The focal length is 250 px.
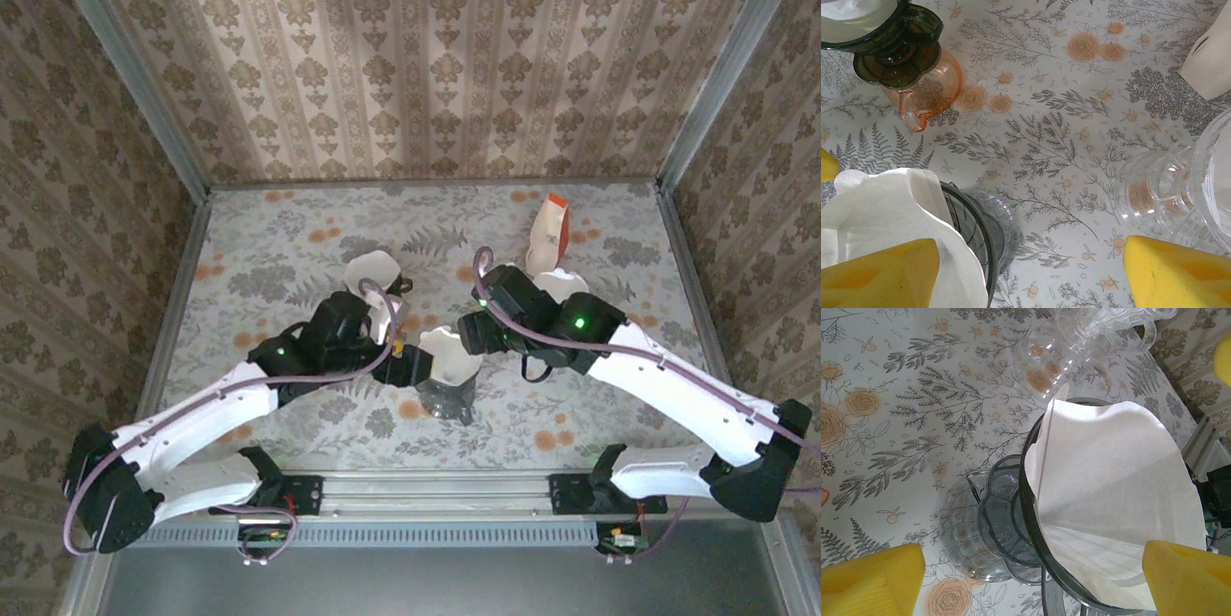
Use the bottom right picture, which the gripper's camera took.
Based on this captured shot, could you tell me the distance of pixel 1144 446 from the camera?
143 mm

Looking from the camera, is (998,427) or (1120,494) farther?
(998,427)

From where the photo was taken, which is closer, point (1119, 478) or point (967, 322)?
point (1119, 478)

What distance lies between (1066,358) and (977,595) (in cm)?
35.9

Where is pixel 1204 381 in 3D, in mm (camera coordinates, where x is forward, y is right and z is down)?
(570, 407, -185)

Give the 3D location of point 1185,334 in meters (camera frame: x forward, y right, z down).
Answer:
(0.549, 0.349, -0.284)

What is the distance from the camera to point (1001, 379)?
0.329 meters

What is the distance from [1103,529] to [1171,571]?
2.84 inches

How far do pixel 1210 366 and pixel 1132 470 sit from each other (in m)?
0.567

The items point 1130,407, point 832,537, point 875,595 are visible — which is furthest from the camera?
point 832,537

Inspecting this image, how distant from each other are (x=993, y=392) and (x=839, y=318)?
0.559ft

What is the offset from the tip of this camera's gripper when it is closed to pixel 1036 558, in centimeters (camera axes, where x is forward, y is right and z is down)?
(7.7, 0.4, 3.2)

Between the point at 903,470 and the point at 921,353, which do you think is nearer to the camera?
the point at 903,470

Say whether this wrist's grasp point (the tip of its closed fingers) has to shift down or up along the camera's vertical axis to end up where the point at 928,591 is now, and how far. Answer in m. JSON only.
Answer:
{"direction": "down", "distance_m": 0.081}

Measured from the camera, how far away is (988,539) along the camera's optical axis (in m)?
0.163

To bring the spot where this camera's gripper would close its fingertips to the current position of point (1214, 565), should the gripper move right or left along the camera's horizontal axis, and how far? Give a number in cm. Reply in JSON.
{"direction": "right", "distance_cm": 5.1}

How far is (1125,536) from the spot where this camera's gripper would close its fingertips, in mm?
73

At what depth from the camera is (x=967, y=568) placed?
0.240 m

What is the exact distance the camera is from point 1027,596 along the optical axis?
26.2 cm

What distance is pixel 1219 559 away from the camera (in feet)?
0.238

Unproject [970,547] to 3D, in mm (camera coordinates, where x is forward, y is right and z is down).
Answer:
(216, -51, 74)

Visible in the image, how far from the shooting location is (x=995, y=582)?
25.1cm

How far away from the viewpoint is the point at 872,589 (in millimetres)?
65

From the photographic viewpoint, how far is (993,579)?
0.241 meters

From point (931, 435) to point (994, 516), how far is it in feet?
0.457

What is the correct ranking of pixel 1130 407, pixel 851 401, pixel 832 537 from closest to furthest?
1. pixel 1130 407
2. pixel 832 537
3. pixel 851 401

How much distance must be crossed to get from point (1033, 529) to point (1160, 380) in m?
0.568
